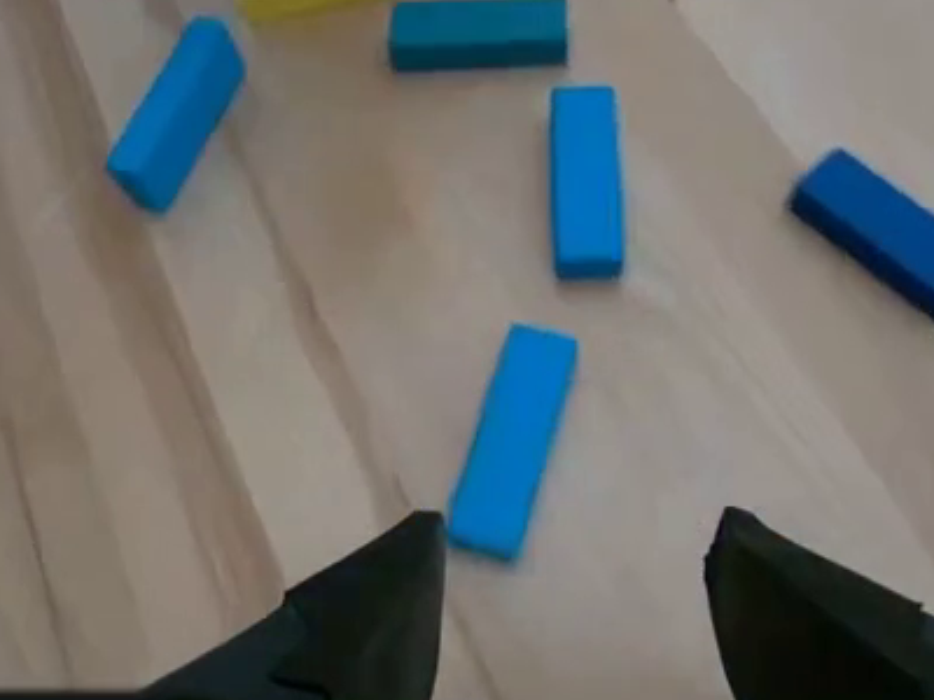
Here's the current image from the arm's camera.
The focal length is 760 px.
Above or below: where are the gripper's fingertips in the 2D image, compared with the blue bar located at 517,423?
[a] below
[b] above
[a]
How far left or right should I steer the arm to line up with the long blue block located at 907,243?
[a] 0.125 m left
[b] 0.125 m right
[b]
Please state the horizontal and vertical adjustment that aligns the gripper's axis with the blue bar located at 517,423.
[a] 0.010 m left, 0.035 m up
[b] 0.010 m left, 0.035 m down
[b]
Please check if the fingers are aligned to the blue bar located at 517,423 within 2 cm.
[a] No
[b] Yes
[a]
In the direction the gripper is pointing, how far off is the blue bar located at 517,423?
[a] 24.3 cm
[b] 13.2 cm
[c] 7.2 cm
[b]
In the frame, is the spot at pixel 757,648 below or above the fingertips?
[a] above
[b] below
[b]
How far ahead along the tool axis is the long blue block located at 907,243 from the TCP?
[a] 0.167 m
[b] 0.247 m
[a]
